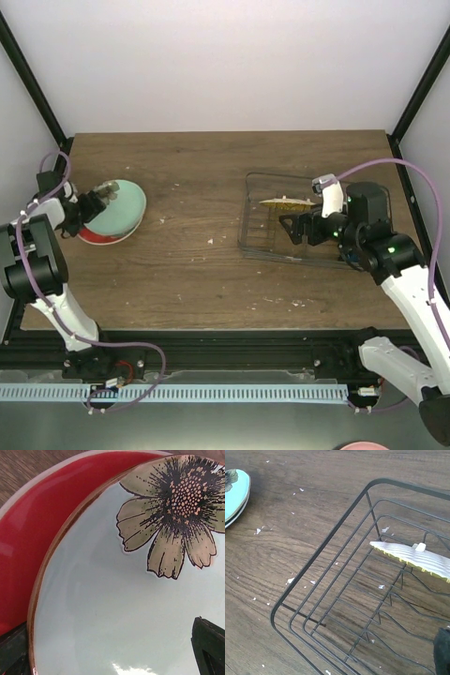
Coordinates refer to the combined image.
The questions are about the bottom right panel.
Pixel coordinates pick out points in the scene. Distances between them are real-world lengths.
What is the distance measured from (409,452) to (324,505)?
222 mm

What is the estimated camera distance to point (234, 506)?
52.1cm

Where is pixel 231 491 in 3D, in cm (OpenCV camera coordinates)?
(-26.4, -17.8, 55.2)

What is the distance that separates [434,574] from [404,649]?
0.164m

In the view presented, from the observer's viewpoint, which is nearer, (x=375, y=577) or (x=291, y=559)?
(x=375, y=577)

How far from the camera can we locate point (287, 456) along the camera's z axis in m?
0.615

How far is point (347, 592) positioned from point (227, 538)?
321 mm

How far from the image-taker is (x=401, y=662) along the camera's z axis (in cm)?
31.4

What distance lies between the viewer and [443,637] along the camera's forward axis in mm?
90

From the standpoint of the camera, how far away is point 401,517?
428 mm

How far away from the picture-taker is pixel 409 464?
0.487 metres

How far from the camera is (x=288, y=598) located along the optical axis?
0.402 m

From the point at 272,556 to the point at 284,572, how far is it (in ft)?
0.164

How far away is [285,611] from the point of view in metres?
0.391

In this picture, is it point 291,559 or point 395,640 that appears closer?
point 395,640

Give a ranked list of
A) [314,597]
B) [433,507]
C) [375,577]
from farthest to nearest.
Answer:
[433,507]
[314,597]
[375,577]

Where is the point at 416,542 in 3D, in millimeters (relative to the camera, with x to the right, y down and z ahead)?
(134, -34, 395)
